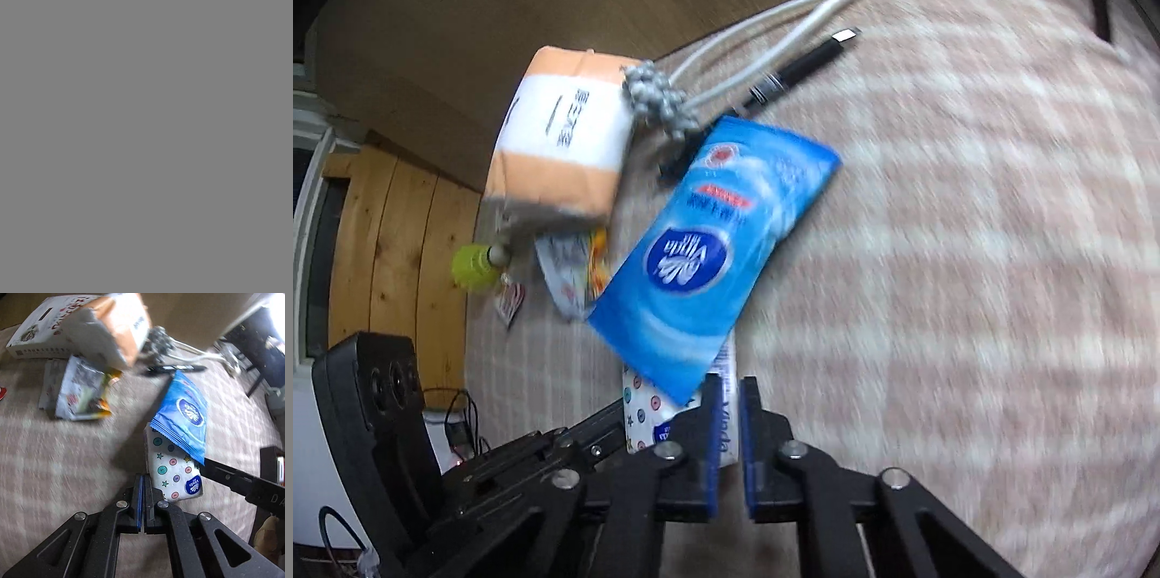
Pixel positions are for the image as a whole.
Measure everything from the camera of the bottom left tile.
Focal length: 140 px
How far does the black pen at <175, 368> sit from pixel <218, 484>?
around 17.6 cm

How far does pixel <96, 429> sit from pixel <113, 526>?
around 8.9 cm

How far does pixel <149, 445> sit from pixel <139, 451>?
around 1.9 cm

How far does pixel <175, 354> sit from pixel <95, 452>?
around 19.0 cm

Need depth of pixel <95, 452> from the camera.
around 11.8 cm

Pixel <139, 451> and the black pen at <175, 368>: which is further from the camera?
the black pen at <175, 368>

